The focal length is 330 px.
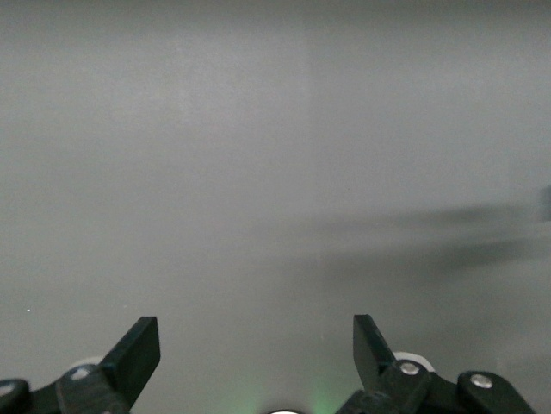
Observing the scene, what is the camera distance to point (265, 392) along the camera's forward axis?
68.0cm

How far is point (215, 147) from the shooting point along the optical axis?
0.58 metres

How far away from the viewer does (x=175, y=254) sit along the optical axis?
0.62m

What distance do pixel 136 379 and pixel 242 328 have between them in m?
0.55

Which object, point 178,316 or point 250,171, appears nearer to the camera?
point 250,171

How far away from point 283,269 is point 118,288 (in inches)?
12.46

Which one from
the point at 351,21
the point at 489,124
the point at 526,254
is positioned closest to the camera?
the point at 351,21

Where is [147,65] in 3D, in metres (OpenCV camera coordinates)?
(-0.216, -0.241, 0.549)

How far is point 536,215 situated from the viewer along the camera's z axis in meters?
0.61

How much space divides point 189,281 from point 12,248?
13.08 inches

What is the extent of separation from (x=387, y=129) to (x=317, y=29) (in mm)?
202

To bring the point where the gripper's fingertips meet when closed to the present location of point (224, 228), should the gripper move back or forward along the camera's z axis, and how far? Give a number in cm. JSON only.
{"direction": "forward", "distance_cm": 44.3}

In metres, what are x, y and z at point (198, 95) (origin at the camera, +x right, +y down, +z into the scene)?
(-0.134, -0.194, 0.560)

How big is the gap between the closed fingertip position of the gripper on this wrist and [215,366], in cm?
57.3

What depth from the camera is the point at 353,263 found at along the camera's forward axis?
62.3 cm

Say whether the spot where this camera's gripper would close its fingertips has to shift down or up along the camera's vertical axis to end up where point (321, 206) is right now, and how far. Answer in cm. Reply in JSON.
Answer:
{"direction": "up", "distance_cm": 7.0}

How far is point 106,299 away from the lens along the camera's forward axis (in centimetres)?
63.5

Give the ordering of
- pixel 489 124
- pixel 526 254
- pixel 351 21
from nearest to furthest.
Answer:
pixel 351 21 < pixel 489 124 < pixel 526 254

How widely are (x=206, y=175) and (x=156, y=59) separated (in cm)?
20.5

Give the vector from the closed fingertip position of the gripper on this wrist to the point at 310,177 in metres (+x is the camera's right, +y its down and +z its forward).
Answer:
(0.067, -0.121, 0.425)

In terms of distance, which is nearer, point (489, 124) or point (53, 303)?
point (489, 124)

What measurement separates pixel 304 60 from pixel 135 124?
0.30 meters

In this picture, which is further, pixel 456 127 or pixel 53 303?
pixel 53 303

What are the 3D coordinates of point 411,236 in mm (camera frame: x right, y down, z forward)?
(246, 48, 613)

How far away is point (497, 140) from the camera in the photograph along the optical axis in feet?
1.90

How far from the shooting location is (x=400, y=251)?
2.029ft

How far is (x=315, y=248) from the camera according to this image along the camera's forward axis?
61.6 cm
